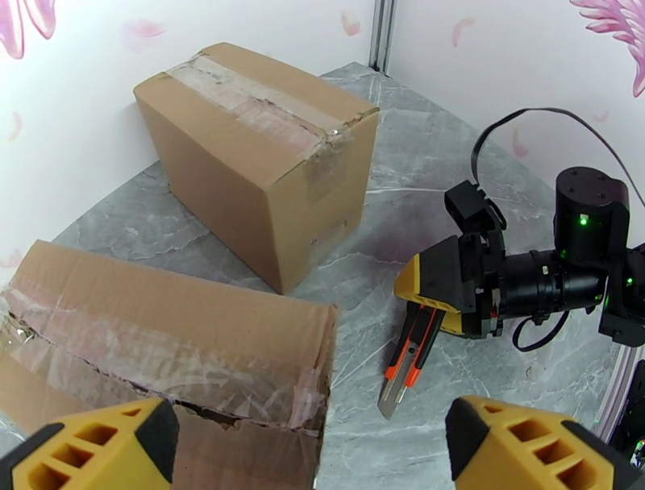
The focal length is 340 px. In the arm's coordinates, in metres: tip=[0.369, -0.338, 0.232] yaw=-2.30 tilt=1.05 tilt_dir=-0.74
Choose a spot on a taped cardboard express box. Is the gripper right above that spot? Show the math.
Taped cardboard express box: pixel (99, 330)
Going straight down, the gripper lands at: (318, 428)
Gap right in the image: about -0.123 m
Gap up in the image: about 0.042 m
Image right, in the arm's axes = (cos(yaw), sin(yaw)) = (cos(-2.30), sin(-2.30)) = (-0.666, -0.746)
Image up, in the arm's axes = (-sin(yaw), cos(yaw)) = (0.746, -0.666)
Move = gap right * image right + gap up * image up = -0.123 * (-0.666, -0.746) + 0.042 * (0.746, -0.666) = (0.113, 0.064) m
New position = tip + move = (0.369, -0.338) + (0.113, 0.064) = (0.482, -0.274) m
Distance to move = sqrt(0.113^2 + 0.064^2) = 0.130 m
Lined up (within 0.02 m)? 0.130 >= 0.02, so no
